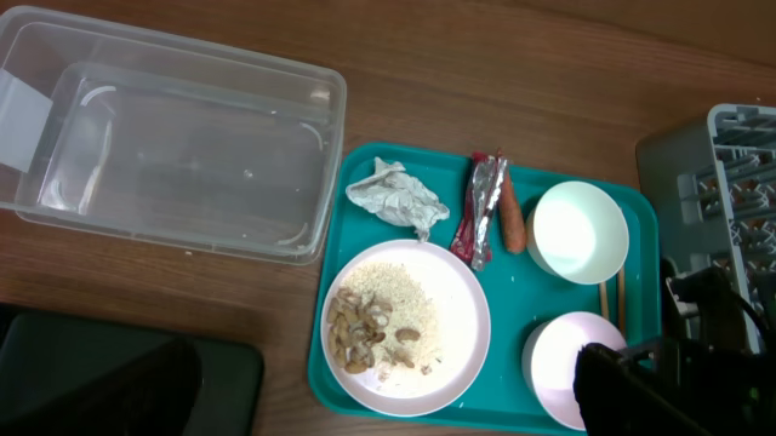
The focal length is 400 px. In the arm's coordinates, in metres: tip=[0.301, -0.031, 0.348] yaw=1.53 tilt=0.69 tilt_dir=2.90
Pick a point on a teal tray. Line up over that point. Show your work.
Teal tray: at (529, 296)
Going straight down, the gripper lands at: (334, 317)
Gap right in the picture ≈ 0.231 m
Gap up in the picture ≈ 0.026 m
Picture right, in the arm's axes = (cos(yaw), sin(yaw)) = (cos(1.53), sin(1.53)) = (0.041, 0.999)
Picture up, in the arm's axes = (-sin(yaw), cos(yaw)) = (-0.999, 0.041)
Move = gap right * picture right + gap up * picture up = 0.231 * (0.041, 0.999) + 0.026 * (-0.999, 0.041) = (-0.017, 0.232) m
Target = tip + move = (0.301, -0.031) + (-0.017, 0.232) = (0.284, 0.201) m
Distance to move = sqrt((-0.017)^2 + 0.232^2) = 0.233 m
Lined up before moving (within 0.02 m)? 0.233 >= 0.02, so no
